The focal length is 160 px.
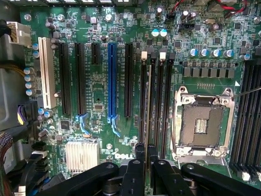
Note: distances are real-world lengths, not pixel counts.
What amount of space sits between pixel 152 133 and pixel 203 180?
12.6 cm

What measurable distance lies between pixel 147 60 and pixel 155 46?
19mm

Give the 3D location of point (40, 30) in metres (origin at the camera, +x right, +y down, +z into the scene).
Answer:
(-0.111, -0.083, 0.200)

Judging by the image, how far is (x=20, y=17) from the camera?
20.0 cm

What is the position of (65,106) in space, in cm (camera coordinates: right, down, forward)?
(-8.2, 1.1, 20.7)

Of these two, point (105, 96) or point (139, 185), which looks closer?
point (139, 185)

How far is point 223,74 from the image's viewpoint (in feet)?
0.625

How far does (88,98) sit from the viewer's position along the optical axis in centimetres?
21.3

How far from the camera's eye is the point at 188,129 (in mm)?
211

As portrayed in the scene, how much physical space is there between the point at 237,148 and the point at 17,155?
292 millimetres

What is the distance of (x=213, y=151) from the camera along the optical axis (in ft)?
0.694

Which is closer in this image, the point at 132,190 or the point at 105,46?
the point at 132,190

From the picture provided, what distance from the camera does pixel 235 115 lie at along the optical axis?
8.08 inches

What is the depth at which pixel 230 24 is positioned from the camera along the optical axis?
187mm

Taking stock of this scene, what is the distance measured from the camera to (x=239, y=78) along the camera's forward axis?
197mm

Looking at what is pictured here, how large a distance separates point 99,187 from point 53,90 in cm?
15.2

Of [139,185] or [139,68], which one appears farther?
[139,68]
